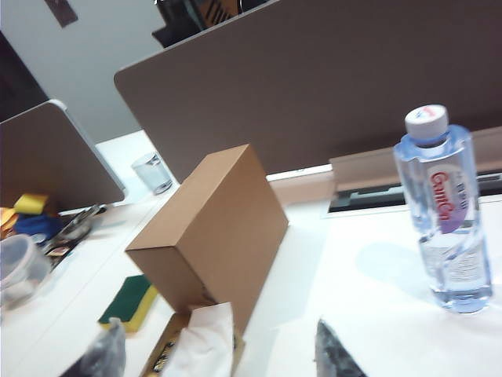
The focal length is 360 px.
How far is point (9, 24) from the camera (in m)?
2.76
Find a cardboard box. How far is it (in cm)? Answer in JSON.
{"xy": [206, 250], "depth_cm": 44.5}
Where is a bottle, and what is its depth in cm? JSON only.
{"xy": [434, 157], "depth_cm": 29.2}
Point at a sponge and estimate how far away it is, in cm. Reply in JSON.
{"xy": [131, 304], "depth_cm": 59.9}
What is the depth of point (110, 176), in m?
0.97
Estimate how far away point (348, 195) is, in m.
0.65
